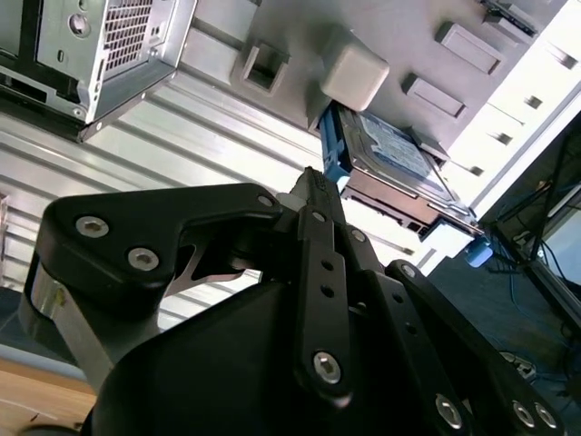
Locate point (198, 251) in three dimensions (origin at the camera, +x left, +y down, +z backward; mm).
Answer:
(27, 11, -105)

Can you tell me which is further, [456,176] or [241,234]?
[456,176]

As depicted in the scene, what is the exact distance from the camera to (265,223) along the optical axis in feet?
0.376

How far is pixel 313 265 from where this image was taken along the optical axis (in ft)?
0.308

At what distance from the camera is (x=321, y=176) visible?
0.165 m

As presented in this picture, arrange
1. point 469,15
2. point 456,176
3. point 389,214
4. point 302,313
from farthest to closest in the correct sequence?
1. point 456,176
2. point 469,15
3. point 389,214
4. point 302,313

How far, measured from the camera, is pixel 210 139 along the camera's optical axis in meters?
0.360

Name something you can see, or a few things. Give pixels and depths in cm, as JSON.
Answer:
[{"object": "disk", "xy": [392, 153], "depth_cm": 25.9}]

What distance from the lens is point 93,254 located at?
71 mm

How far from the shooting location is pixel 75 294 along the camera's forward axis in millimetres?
75

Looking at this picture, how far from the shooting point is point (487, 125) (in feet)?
1.129

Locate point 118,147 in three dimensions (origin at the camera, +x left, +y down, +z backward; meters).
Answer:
(0.175, -0.069, -0.367)

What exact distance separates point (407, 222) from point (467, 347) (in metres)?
0.135

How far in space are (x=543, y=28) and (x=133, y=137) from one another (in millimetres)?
378

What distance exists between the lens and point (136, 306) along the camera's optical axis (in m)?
0.074

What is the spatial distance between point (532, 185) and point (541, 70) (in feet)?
3.726

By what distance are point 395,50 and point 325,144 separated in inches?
4.73

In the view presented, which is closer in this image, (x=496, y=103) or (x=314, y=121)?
(x=314, y=121)
